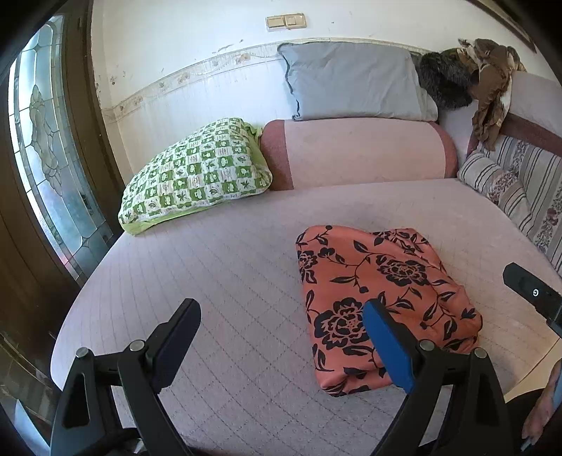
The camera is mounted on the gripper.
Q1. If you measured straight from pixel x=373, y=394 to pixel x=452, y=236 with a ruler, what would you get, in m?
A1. 0.394 meters.

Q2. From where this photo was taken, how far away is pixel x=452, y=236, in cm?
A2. 37.9 centimeters.

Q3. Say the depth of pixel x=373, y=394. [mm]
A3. 187 millimeters.

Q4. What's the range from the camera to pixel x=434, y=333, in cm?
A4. 17.1 centimeters.

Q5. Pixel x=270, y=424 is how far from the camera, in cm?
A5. 17.7 centimeters.

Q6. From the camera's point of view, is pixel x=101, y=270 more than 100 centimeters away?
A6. Nope.

